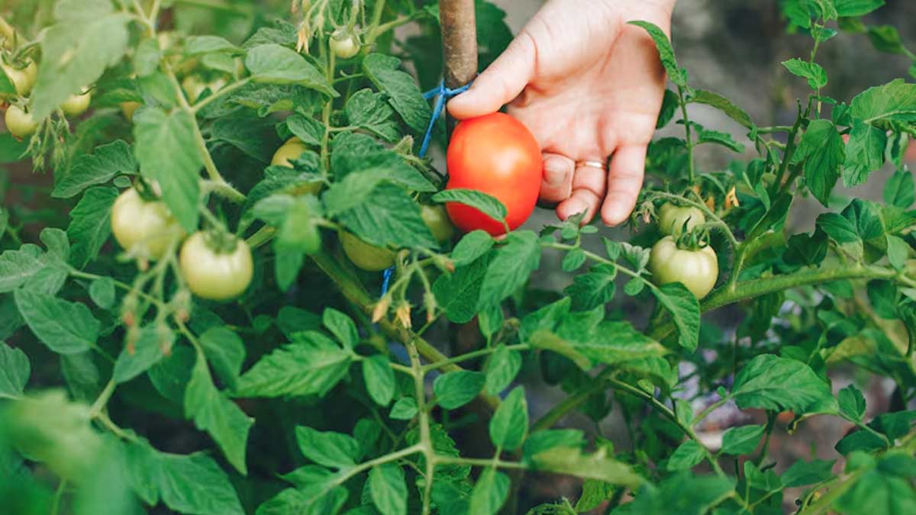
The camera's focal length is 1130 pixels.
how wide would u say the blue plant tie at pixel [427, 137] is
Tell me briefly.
Best guess: 0.4 cm.

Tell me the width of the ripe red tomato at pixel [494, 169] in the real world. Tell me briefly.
5.2 cm

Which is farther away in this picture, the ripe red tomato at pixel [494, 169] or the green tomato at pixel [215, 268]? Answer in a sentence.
The ripe red tomato is farther.

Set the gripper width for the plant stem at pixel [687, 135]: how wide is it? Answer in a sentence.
That'd be about 0.3 cm.

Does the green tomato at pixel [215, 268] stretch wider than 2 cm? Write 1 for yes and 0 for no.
1

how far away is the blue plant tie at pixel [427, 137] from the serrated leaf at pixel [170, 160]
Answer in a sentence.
That's roughly 20.0 cm.

